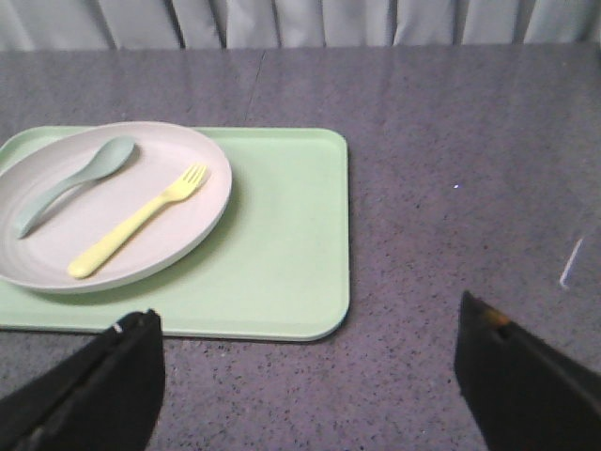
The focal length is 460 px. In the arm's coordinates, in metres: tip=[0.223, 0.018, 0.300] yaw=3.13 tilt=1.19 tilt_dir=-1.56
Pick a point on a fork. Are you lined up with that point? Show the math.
Fork: at (92, 258)
Going straight down, the gripper lands: below the picture
Gap right in the picture ≈ -0.189 m
Gap up in the picture ≈ 0.199 m
Picture right, in the arm's axes = (cos(yaw), sin(yaw)) = (cos(3.13), sin(3.13)) = (-1.000, 0.012)
Picture up, in the arm's axes = (-sin(yaw), cos(yaw)) = (-0.012, -1.000)
Move = gap right × picture right + gap up × picture up = -0.189 × (-1.000, 0.012) + 0.199 × (-0.012, -1.000) = (0.187, -0.201) m
New position = tip + move = (0.223, 0.018) + (0.187, -0.201) = (0.410, -0.183) m
Distance to move = √(0.187² + (-0.201)²) = 0.275 m
Lined up (within 0.02 m)? 0.275 ≥ 0.02, so no
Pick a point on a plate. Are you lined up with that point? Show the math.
Plate: at (34, 260)
Going straight down, the gripper lands: below the picture
Gap right in the picture ≈ -0.239 m
Gap up in the picture ≈ 0.199 m
Picture right, in the arm's axes = (cos(yaw), sin(yaw)) = (cos(3.13), sin(3.13)) = (-1.000, 0.012)
Picture up, in the arm's axes = (-sin(yaw), cos(yaw)) = (-0.012, -1.000)
Move = gap right × picture right + gap up × picture up = -0.239 × (-1.000, 0.012) + 0.199 × (-0.012, -1.000) = (0.237, -0.202) m
New position = tip + move = (0.223, 0.018) + (0.237, -0.202) = (0.460, -0.184) m
Distance to move = √(0.237² + (-0.202)²) = 0.311 m
Lined up (within 0.02 m)? 0.311 ≥ 0.02, so no
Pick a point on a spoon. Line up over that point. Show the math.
Spoon: at (114, 154)
Going straight down, the gripper lands: below the picture
Gap right in the picture ≈ -0.216 m
Gap up in the picture ≈ 0.351 m
Picture right, in the arm's axes = (cos(yaw), sin(yaw)) = (cos(3.13), sin(3.13)) = (-1.000, 0.012)
Picture up, in the arm's axes = (-sin(yaw), cos(yaw)) = (-0.012, -1.000)
Move = gap right × picture right + gap up × picture up = -0.216 × (-1.000, 0.012) + 0.351 × (-0.012, -1.000) = (0.212, -0.354) m
New position = tip + move = (0.223, 0.018) + (0.212, -0.354) = (0.435, -0.336) m
Distance to move = √(0.212² + (-0.354)²) = 0.413 m
Lined up before the move (within 0.02 m)? 0.413 ≥ 0.02, so no
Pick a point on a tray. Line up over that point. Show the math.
Tray: at (266, 277)
Going straight down, the gripper lands: below the picture
Gap right in the picture ≈ -0.044 m
Gap up in the picture ≈ 0.177 m
Picture right, in the arm's axes = (cos(yaw), sin(yaw)) = (cos(3.13), sin(3.13)) = (-1.000, 0.012)
Picture up, in the arm's axes = (-sin(yaw), cos(yaw)) = (-0.012, -1.000)
Move = gap right × picture right + gap up × picture up = -0.044 × (-1.000, 0.012) + 0.177 × (-0.012, -1.000) = (0.042, -0.178) m
New position = tip + move = (0.223, 0.018) + (0.042, -0.178) = (0.265, -0.160) m
Distance to move = √(0.042² + (-0.178)²) = 0.183 m
Lined up before the move (within 0.02 m)? 0.183 ≥ 0.02, so no
